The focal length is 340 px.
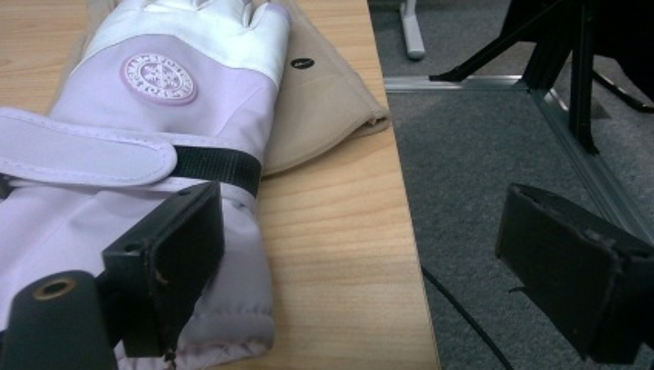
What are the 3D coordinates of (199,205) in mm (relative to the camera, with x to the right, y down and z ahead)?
(-30, 5, 79)

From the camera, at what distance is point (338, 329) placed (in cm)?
11.7

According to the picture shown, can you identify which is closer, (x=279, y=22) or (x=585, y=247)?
(x=585, y=247)

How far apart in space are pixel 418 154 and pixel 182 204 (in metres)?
1.01

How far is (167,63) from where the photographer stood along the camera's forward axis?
0.15m

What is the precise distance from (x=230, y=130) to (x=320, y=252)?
0.206ft

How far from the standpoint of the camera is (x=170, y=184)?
0.11m

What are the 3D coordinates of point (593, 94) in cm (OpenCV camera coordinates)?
(95.1, -32.1, 118.6)

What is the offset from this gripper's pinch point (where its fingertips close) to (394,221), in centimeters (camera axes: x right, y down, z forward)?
(2.0, 0.9, 3.2)

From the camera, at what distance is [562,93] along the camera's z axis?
1.14m

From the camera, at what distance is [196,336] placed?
85mm

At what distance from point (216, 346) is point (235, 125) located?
86 mm

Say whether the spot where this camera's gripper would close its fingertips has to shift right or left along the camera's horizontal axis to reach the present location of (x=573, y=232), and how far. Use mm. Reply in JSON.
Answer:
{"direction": "right", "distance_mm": 41}

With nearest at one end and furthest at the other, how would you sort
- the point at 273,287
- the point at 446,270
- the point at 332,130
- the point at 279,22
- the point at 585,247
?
the point at 585,247 → the point at 273,287 → the point at 332,130 → the point at 279,22 → the point at 446,270

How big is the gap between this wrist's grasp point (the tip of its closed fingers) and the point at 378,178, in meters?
0.05

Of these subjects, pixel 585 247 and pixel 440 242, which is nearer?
pixel 585 247

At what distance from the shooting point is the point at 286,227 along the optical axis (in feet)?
0.48

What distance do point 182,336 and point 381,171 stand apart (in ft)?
0.36

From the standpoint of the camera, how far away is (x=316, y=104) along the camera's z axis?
18.3 cm

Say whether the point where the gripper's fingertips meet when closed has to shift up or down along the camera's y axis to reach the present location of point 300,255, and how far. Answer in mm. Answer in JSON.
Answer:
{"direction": "down", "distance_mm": 22}

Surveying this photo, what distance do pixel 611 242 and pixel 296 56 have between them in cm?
19.6

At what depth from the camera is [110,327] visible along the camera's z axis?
0.06 m

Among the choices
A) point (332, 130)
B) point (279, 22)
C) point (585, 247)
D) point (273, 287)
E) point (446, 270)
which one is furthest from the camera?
point (446, 270)

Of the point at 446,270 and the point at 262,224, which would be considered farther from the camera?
the point at 446,270

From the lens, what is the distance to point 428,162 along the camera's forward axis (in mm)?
1012

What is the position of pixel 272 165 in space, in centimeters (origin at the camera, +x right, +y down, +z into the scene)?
(-2.6, -0.9, 16.0)

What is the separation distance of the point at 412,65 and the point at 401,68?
0.162ft
